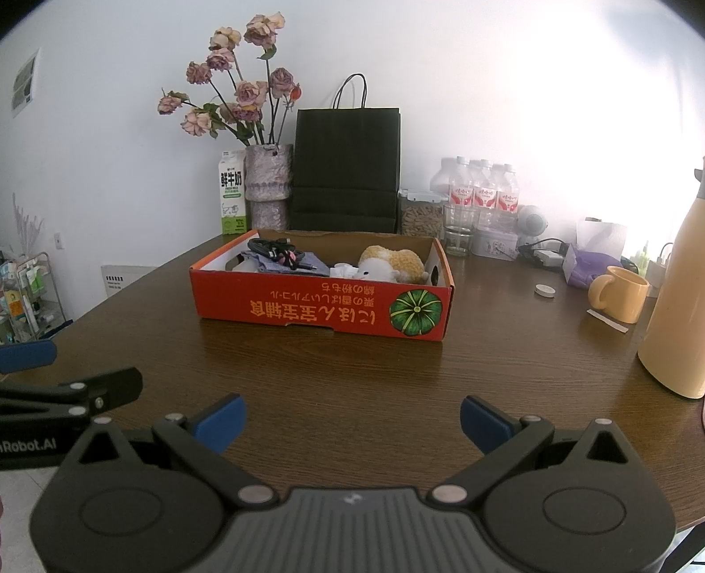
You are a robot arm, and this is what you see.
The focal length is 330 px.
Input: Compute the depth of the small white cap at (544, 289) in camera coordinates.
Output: 0.543m
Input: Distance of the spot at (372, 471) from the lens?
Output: 0.219m
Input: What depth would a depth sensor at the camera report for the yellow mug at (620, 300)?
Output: 0.445m
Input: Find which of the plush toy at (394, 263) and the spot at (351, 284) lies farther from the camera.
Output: The plush toy at (394, 263)
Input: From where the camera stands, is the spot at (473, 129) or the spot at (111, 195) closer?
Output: The spot at (473, 129)
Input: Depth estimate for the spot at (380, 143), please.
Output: 0.713m
